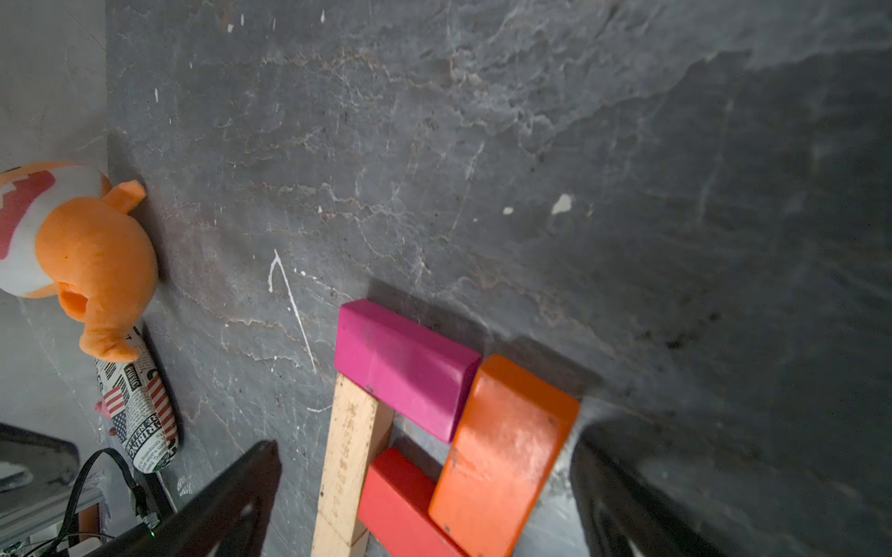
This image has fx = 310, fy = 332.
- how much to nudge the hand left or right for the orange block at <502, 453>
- 21 mm to the right, roughly.
